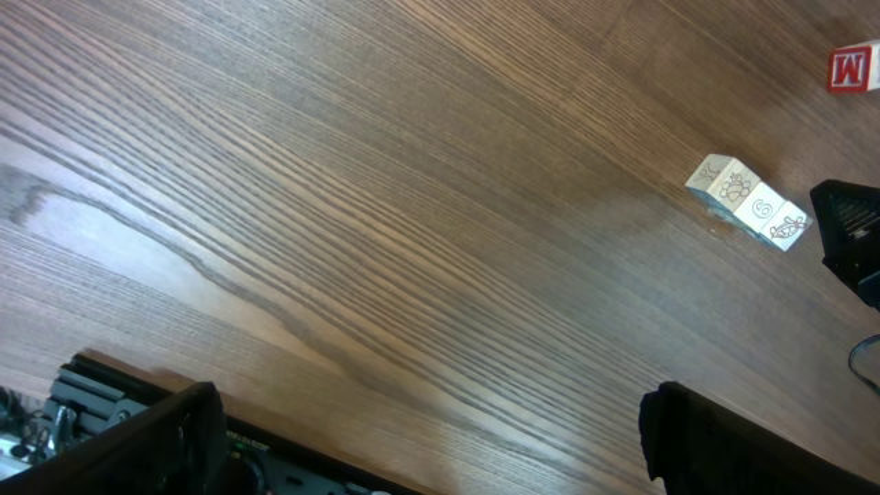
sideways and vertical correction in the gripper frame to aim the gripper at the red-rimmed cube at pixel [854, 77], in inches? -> Right: 11.6 inches, up: 1.7 inches
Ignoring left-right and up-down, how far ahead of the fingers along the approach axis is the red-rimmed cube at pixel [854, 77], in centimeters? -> ~26.7 centimeters
